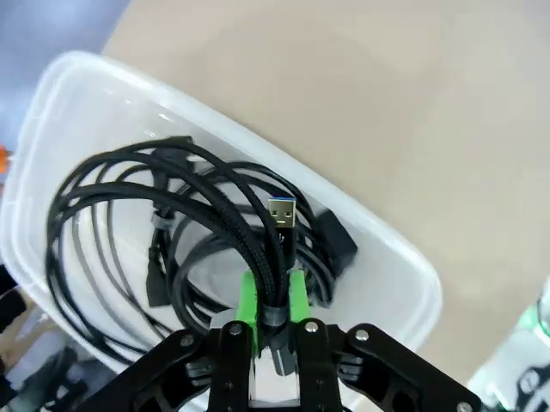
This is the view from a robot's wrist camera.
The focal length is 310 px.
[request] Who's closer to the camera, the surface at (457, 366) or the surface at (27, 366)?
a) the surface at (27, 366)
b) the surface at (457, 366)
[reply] b
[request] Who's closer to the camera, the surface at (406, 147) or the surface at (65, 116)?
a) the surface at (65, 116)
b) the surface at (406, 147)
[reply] a
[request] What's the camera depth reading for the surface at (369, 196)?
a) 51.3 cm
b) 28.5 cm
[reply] b
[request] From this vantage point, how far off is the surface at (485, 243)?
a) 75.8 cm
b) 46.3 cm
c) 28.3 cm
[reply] c
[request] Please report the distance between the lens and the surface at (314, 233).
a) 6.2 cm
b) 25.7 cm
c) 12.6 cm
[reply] b
